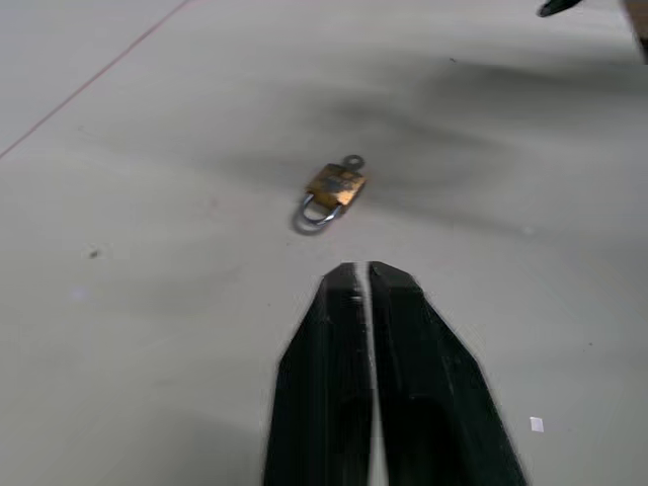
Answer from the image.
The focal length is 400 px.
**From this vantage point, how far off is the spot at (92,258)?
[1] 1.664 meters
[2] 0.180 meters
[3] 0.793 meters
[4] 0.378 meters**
[2] 0.180 meters

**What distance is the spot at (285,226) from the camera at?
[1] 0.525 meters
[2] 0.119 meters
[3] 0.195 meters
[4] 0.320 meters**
[3] 0.195 meters

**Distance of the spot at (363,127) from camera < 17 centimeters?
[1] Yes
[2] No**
[2] No

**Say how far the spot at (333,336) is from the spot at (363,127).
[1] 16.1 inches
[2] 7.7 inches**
[2] 7.7 inches

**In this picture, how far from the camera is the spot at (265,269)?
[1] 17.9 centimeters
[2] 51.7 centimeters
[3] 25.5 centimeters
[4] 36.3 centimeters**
[1] 17.9 centimeters

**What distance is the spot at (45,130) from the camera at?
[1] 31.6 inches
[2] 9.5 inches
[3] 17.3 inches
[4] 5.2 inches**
[2] 9.5 inches

